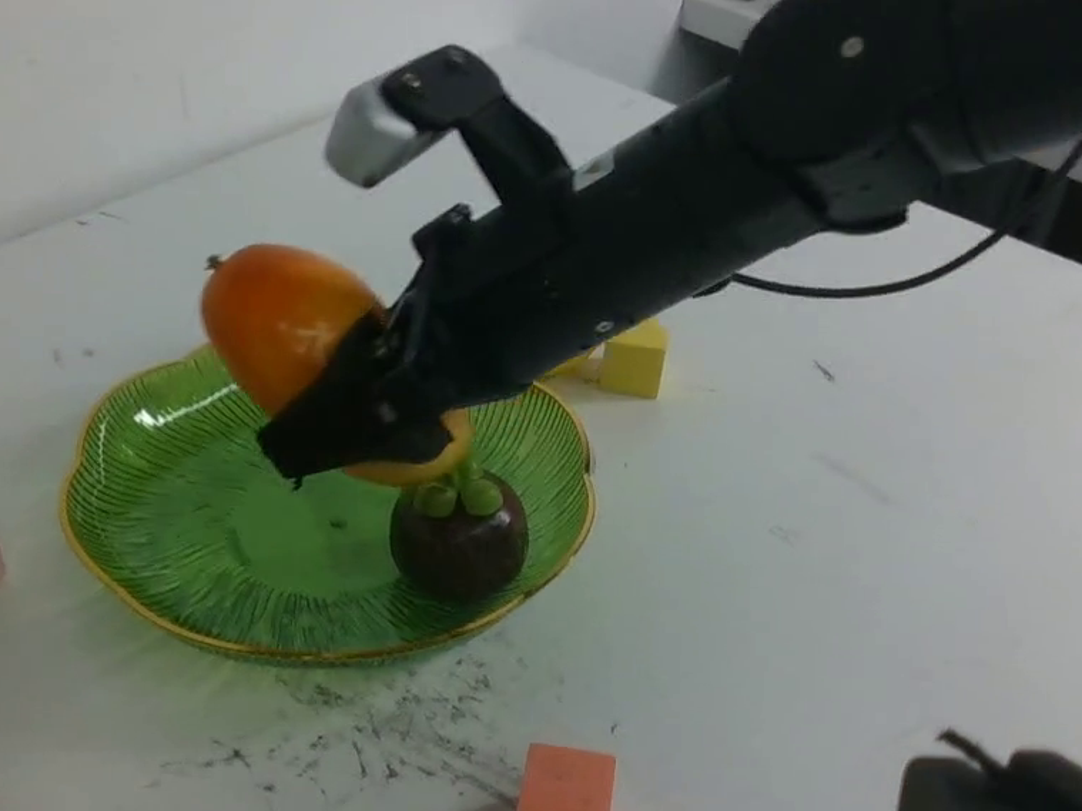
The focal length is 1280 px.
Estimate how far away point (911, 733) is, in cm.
55.8
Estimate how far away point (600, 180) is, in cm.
42.9
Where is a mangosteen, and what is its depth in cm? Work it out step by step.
Pixel: (459, 516)
Edges: (398, 566), (524, 508)
Size in the image = sqrt((524 - 398)^2 + (566 - 508)^2) = 139 px
Real size: about 6.1 cm
Depth = focal length * real size / size in the image = 1280 * 6.1 / 139 = 56.2 cm
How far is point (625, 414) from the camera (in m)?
0.714
